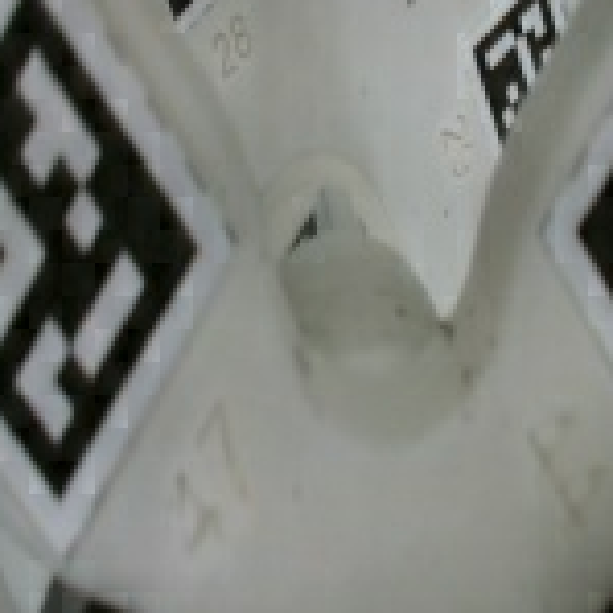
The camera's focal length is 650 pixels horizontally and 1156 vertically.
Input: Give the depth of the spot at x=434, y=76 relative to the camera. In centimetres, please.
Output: Approx. 13.7 cm.
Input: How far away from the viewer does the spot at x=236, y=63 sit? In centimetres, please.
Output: Approx. 13.7 cm.
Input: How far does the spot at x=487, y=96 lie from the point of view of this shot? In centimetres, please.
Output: Approx. 13.7 cm.
